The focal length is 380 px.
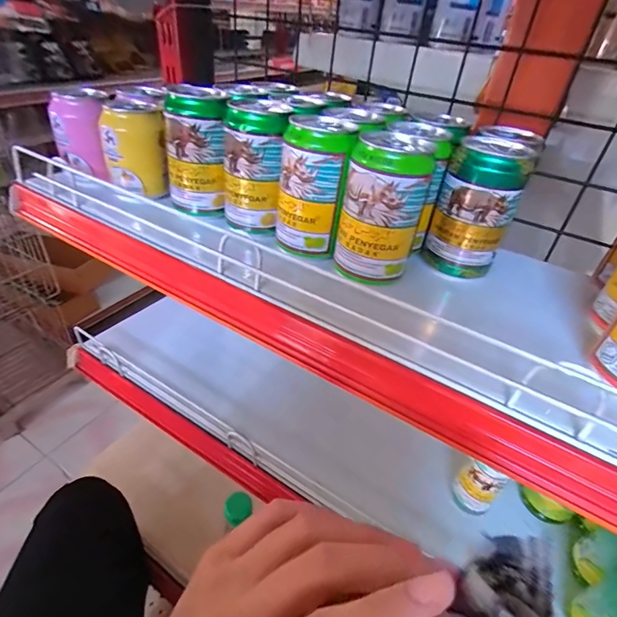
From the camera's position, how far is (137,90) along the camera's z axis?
0.465 m

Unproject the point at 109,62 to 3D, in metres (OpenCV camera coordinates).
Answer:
(-0.668, -0.826, 1.291)

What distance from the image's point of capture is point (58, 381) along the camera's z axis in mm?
1262

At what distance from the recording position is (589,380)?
210 millimetres

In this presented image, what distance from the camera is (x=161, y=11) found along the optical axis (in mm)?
484

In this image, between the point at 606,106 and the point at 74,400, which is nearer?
the point at 606,106

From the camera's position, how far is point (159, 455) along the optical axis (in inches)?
31.17

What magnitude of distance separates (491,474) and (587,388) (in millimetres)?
223

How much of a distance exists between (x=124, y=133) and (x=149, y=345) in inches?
13.47

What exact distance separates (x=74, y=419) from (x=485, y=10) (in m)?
1.390

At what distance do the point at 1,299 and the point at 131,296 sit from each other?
1.359 feet

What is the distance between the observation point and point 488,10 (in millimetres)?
488

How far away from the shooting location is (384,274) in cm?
31.9

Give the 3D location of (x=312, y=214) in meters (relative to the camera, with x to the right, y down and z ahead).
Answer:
(0.004, -0.081, 0.330)

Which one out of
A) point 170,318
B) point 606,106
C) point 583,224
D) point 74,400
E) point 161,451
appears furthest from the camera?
point 74,400

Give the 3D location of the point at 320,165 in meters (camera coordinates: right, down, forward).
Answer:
(0.010, -0.114, 0.306)

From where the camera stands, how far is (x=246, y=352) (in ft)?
2.018

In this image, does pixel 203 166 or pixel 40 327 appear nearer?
pixel 203 166

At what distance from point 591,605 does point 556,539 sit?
97mm

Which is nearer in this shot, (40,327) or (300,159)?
(300,159)

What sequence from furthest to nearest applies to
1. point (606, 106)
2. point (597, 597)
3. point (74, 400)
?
point (74, 400) → point (606, 106) → point (597, 597)

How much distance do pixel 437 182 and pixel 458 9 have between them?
0.773 feet

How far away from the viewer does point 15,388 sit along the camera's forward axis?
1222 mm
